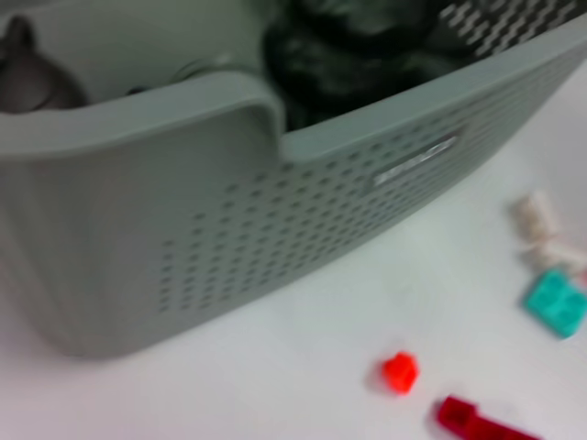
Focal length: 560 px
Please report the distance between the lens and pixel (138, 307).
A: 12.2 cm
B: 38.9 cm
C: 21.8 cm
C
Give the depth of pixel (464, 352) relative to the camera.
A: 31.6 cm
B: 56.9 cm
A
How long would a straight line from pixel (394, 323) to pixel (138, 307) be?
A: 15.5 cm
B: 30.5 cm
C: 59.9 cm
A
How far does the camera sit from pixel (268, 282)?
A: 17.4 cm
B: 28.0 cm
B
